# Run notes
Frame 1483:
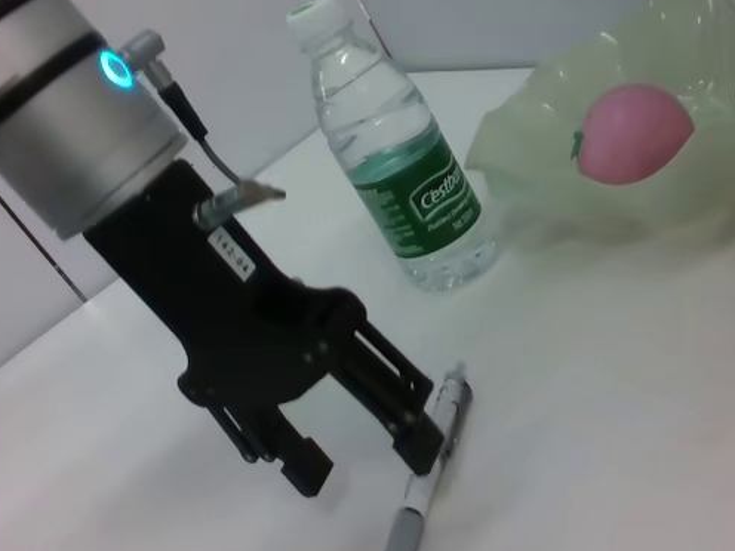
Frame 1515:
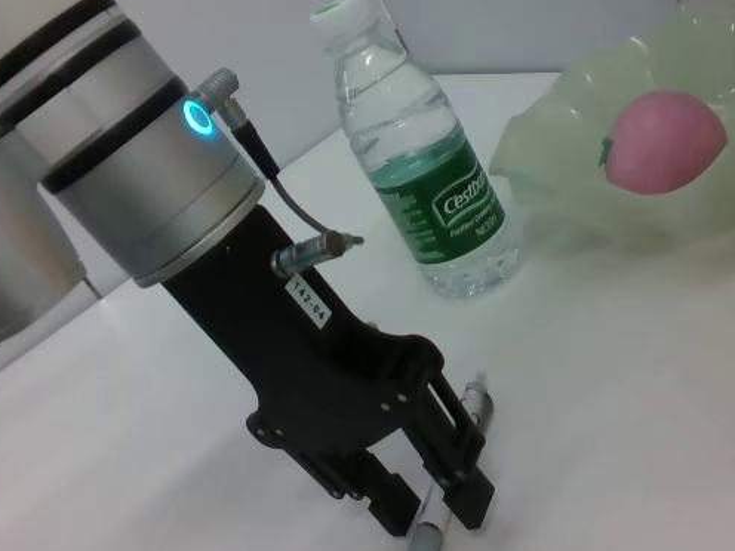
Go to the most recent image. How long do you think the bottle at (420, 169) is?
about 181 millimetres
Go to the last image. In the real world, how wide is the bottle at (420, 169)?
about 59 millimetres
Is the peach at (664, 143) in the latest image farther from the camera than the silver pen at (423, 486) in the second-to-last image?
yes
